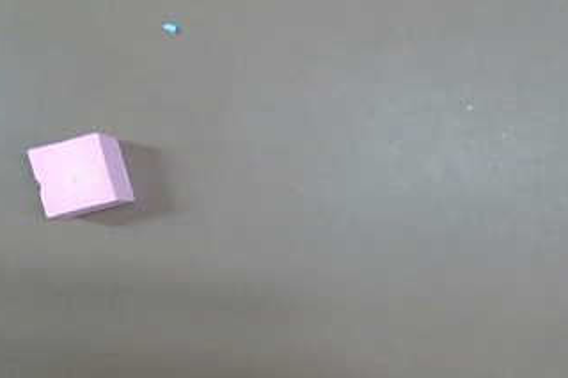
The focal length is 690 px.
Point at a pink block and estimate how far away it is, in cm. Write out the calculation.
Location: (82, 173)
Edges: (40, 186), (122, 164)
Apparent size = sqrt((122 - 40)^2 + (186 - 164)^2) = 85 px
True size ≈ 7.0 cm
Depth = focal length * true size / apparent size = 690 * 7.0 / 85 = 56.8 cm
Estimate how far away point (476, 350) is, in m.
0.663
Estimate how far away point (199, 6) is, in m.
0.633
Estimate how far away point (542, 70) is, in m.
0.648
